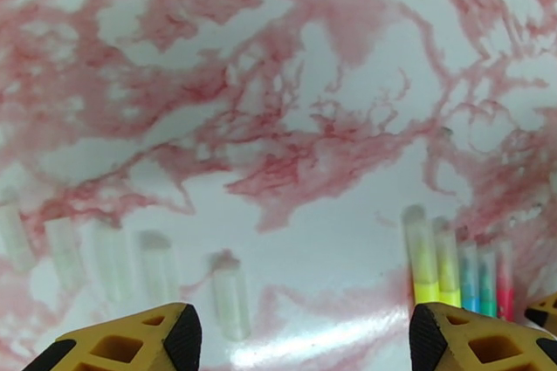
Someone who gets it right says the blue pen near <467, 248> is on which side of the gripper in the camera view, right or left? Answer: right
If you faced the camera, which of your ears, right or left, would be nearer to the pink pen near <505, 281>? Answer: left
